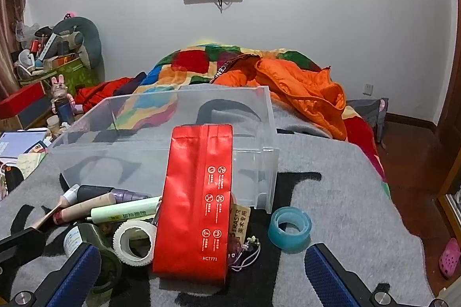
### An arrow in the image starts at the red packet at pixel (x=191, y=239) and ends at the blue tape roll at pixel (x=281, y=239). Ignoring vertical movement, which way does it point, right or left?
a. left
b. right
b. right

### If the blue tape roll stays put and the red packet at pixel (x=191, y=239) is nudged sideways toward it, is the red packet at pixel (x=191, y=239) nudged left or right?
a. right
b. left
a. right

